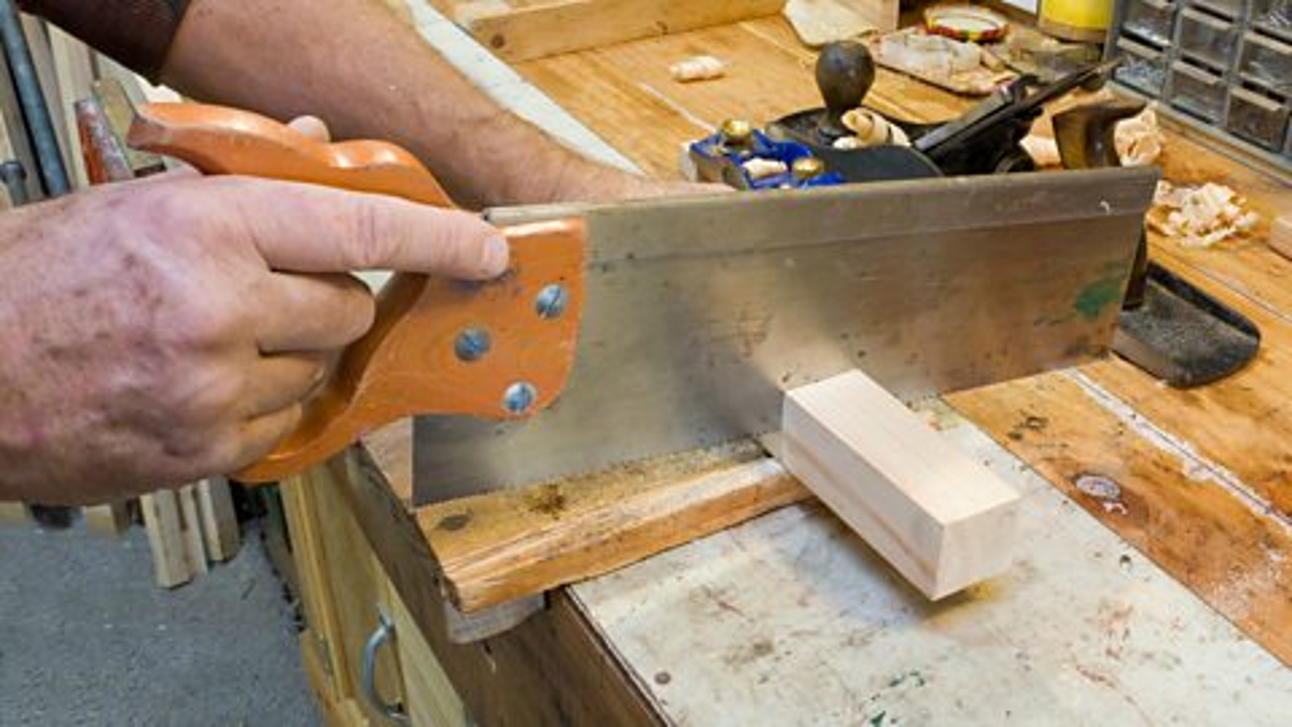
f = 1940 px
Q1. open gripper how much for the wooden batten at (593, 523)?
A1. That'd be about 35 millimetres.

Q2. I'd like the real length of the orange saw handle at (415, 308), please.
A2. Roughly 174 millimetres.

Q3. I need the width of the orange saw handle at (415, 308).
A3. Approximately 119 millimetres.

